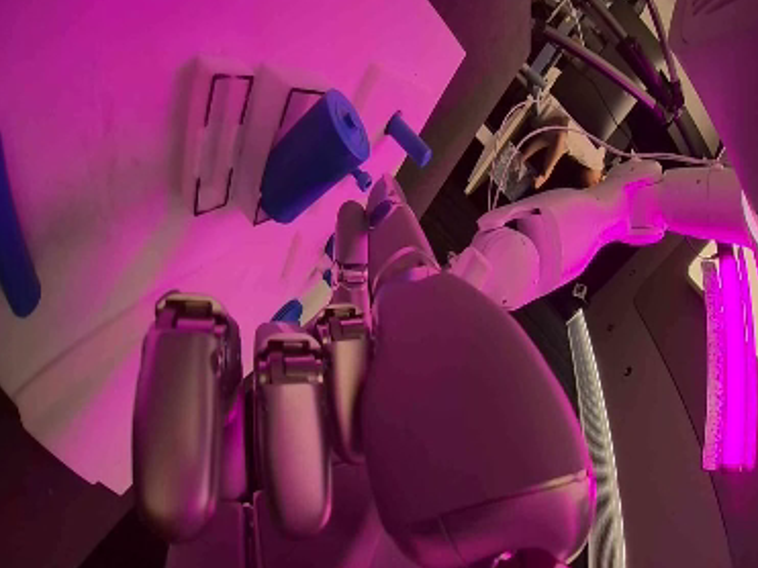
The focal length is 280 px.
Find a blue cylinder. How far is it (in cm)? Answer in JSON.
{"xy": [329, 142], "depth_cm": 10.9}
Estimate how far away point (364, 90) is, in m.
0.167
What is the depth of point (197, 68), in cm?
7.3
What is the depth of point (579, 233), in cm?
32.9
